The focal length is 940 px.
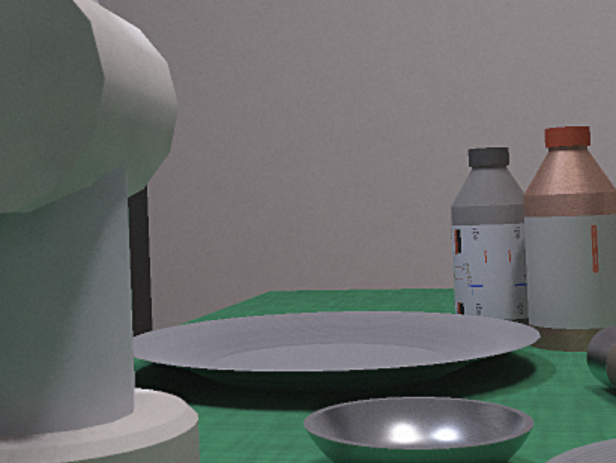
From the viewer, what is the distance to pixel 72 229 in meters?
0.298

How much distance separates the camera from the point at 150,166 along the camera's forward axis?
1.147ft

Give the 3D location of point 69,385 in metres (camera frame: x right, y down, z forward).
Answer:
(-0.076, 0.049, 0.298)

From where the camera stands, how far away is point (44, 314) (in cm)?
29.5

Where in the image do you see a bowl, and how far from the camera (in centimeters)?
(419, 430), 39.3 centimeters

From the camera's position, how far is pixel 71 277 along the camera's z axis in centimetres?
29.8

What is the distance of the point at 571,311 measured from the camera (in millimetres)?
636

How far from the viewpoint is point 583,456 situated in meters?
0.315

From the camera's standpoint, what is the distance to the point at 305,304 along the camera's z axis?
993mm

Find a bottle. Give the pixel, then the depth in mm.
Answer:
[490, 241], 695 mm

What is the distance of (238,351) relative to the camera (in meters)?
0.653

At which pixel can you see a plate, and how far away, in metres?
[332, 348], 0.660 metres

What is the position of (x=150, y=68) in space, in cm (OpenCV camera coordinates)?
(-5.6, -5.8, 33.2)
